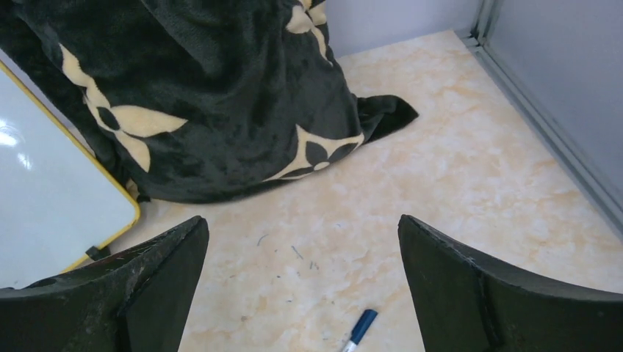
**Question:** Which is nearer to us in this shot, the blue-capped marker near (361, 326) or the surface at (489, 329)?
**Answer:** The surface at (489, 329).

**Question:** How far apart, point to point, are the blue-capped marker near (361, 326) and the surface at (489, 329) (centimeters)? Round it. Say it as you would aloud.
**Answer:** Thirty-one centimetres.

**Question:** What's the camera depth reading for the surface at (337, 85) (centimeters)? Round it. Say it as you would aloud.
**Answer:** Forty-four centimetres.

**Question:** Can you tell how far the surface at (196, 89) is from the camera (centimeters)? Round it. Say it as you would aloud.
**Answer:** Thirty-one centimetres.

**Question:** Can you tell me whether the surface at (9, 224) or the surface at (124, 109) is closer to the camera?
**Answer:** The surface at (124, 109).

